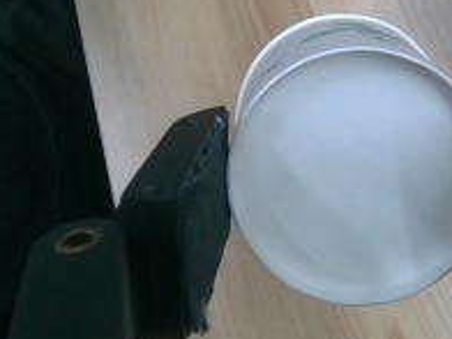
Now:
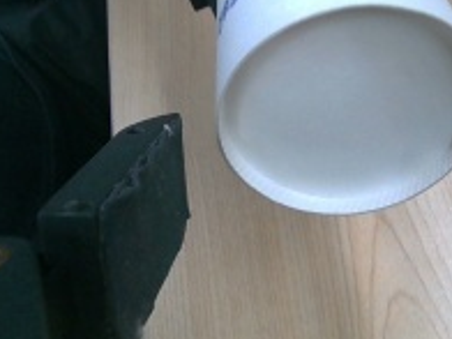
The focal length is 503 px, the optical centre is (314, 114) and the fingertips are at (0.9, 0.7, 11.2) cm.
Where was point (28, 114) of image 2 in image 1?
[25, 109]
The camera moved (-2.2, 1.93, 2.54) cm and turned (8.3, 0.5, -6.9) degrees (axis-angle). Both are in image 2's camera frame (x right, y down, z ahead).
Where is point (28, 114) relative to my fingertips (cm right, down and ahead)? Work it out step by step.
Match in image 1: (25, 109)
Lens distortion: small
Without the rotation = (25, 109) rotated by (-8.3, -0.5, 6.9) degrees = (16, 147)
Shift in y = 147 - 114 = 33 px
Pixels from centre = 147 - 114 = 33 px
Depth = (focal length * move down - pixels from centre * move ahead) / shift = (503 * 1.93 - 33 * 2.54) / 33 = (970.79 - 83.82) / 33 = 886.97 / 33 = 26.9 cm
Right of the camera = (x - centre x) * depth / focal length = (28 - 314) * 26.9 / 503 = -15.3 cm
Down from the camera = (y - centre y) * depth / focal length = (114 - 114) * 26.9 / 503 = 0.0 cm
Offset = (right, down, depth) - fingertips = (-15.3, 0.0, 26.9) - (0.9, 0.7, 11.2) = (-16.2, -0.7, 15.7) cm
If I closed now, would that point be between the fingertips? no
